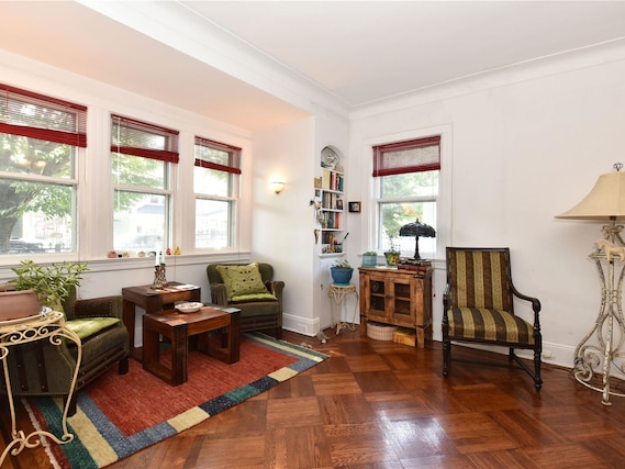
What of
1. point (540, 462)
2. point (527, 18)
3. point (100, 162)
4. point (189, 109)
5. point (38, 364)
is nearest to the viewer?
point (540, 462)

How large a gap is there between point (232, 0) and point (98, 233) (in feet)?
7.71

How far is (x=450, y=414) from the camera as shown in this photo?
2.13 m

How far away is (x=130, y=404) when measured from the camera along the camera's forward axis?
2216mm

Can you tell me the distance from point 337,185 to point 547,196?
87.7 inches

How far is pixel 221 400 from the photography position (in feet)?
7.46

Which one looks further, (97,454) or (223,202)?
(223,202)

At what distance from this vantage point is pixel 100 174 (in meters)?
3.11

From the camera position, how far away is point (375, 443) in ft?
6.07

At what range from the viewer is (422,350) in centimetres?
327

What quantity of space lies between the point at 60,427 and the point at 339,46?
3393 millimetres

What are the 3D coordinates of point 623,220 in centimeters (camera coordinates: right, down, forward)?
(260, -12, 265)

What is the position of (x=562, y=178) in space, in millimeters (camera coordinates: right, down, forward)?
(2304, -515, 2916)

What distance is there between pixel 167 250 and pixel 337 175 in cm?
222

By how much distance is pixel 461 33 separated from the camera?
8.53 ft

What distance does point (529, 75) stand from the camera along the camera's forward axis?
10.0 ft

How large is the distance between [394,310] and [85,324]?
2805 mm

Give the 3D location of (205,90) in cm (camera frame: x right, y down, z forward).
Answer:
(-105, -142, 320)

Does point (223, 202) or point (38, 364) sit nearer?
point (38, 364)

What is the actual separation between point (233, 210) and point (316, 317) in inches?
70.8

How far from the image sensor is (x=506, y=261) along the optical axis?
3.07m

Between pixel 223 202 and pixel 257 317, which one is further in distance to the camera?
pixel 223 202

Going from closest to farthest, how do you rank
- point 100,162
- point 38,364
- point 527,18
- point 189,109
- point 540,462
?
point 540,462, point 38,364, point 527,18, point 100,162, point 189,109
